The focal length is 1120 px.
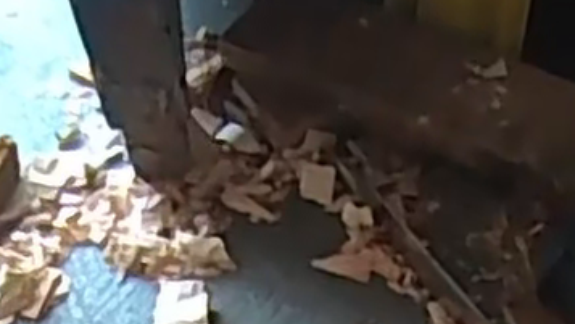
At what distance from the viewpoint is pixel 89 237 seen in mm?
719

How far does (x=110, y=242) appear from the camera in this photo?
28.09 inches

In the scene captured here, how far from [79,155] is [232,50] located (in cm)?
12.3

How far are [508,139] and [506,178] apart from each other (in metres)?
0.025

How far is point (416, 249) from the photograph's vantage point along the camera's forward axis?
26.90 inches

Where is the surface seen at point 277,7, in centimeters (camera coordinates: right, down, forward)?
(-0.7, -11.1, 80.8)

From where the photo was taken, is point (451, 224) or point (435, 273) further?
point (451, 224)

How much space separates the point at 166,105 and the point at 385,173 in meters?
0.154

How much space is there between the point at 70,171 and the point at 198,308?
0.470 ft

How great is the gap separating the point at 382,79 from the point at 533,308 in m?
0.173

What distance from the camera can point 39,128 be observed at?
780mm

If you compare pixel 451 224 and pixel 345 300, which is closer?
pixel 345 300

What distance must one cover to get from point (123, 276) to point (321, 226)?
12.7 centimetres

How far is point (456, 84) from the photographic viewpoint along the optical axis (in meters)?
0.713

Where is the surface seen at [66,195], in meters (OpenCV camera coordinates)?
(-0.142, 0.022, 0.738)

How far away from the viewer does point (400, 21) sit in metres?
0.749

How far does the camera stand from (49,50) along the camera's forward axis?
2.757 feet

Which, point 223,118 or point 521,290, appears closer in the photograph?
point 521,290

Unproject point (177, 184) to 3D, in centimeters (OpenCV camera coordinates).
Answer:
(-7.0, 1.5, 73.2)

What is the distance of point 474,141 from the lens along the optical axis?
2.239 ft

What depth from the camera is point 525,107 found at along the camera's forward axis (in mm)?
696
